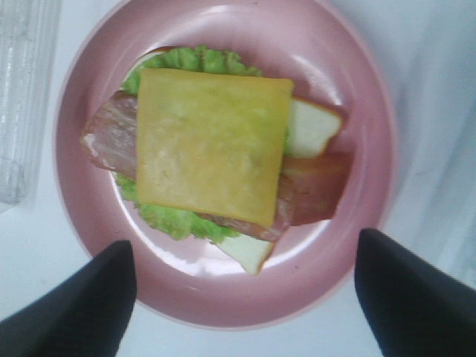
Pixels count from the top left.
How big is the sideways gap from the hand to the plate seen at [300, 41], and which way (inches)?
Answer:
right by 1.5 inches
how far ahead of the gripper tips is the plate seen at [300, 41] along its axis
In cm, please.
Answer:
about 11.8 centimetres
